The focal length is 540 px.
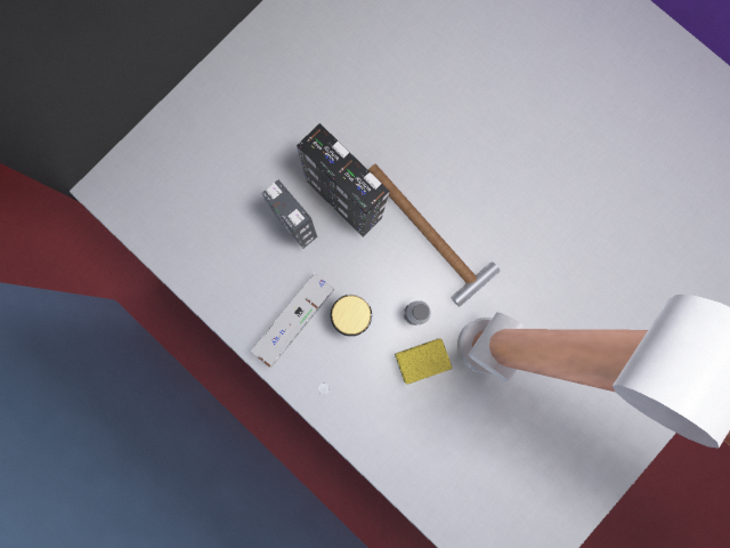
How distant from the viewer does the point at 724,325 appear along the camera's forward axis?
0.423 meters

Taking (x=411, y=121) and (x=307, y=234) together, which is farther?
(x=411, y=121)

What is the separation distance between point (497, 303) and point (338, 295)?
0.326 meters

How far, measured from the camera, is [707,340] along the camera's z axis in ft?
1.387

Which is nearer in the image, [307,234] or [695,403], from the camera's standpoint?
[695,403]

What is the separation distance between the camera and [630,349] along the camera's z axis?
49.6 centimetres

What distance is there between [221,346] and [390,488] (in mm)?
903

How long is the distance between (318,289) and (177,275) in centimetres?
29.7

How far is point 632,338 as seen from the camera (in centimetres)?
50.7

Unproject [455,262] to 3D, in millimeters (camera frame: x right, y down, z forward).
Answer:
(181, -24, 1095)

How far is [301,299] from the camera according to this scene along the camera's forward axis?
1.063 m

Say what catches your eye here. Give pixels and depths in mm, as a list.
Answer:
- sponge [423, 361]: 1060 mm
- hammer [439, 243]: 1098 mm
- jar [350, 315]: 993 mm
- box [290, 214]: 930 mm

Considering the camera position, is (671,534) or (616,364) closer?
(616,364)

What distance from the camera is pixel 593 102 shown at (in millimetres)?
1168

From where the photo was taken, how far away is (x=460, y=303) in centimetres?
108.7

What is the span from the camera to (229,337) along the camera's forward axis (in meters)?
1.089

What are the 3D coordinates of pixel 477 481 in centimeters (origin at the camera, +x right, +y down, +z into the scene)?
(22.0, 40.7, 107.3)

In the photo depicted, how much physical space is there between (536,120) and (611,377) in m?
0.772
